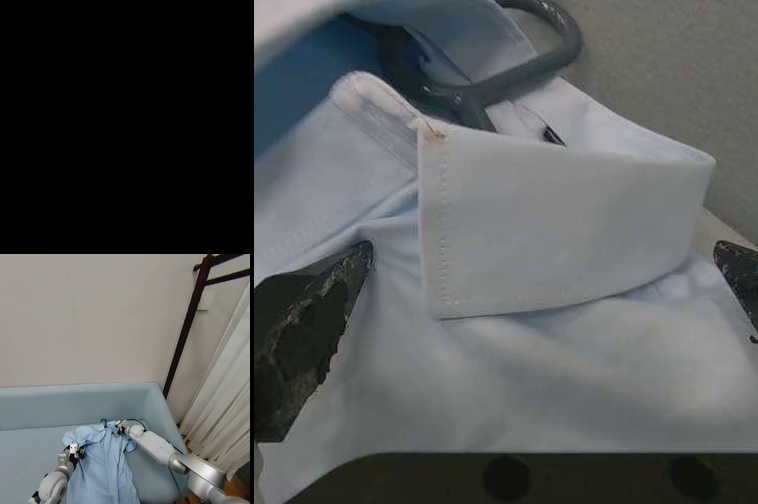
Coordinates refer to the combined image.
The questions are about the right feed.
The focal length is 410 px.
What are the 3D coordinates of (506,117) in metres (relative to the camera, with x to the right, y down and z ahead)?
(0.000, -0.052, 0.158)

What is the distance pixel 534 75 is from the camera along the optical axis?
0.559ft

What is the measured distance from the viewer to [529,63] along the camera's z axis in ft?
0.556

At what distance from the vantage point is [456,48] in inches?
6.54

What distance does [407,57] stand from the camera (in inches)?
6.28

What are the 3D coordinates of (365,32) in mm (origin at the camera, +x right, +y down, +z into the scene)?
(-55, -86, 159)

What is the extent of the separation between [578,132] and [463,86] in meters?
0.050

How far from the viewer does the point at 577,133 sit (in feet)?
0.553

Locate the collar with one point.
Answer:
[543, 221]

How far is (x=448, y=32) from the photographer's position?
16.3cm

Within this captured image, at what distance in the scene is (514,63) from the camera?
0.170m

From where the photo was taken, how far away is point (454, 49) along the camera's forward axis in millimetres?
166
